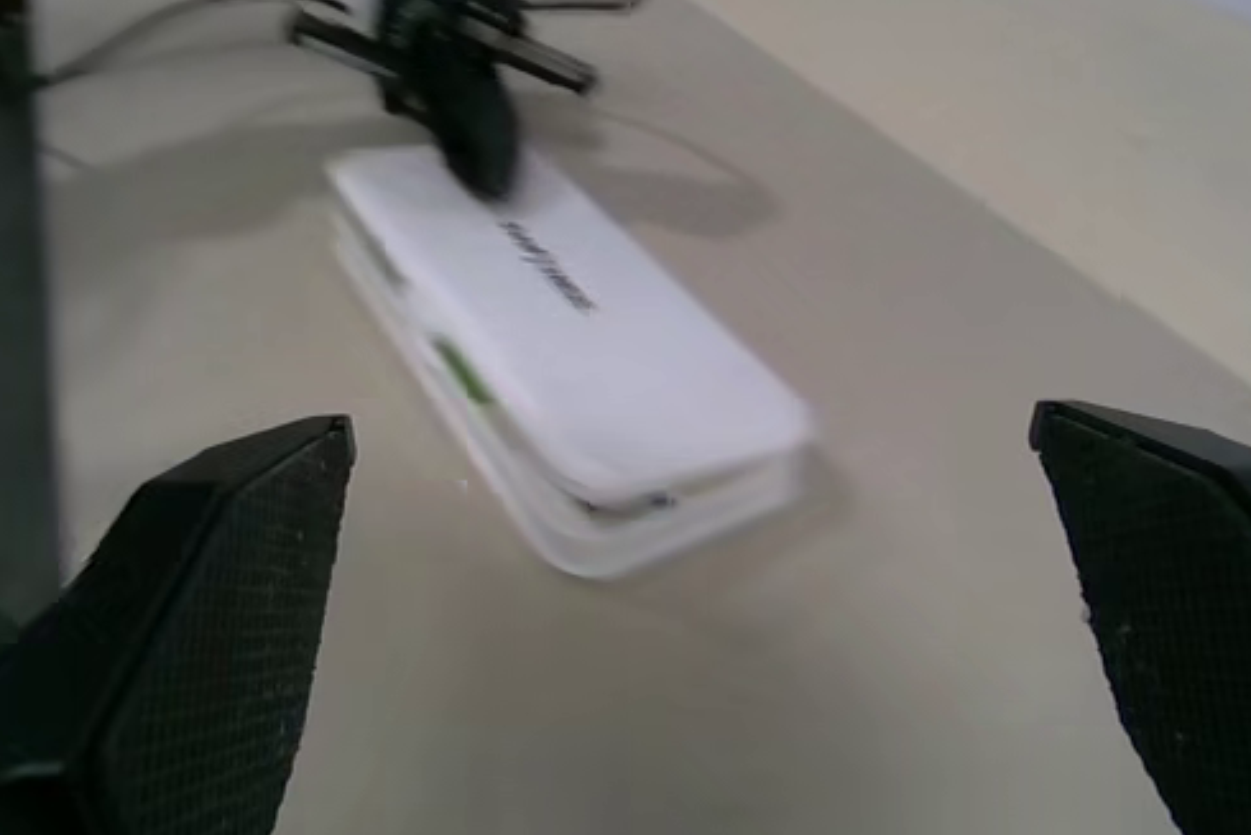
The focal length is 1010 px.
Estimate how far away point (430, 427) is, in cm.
32.0
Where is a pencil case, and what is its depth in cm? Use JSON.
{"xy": [606, 374], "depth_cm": 30.7}
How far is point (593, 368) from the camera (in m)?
0.308
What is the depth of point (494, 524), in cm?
28.9
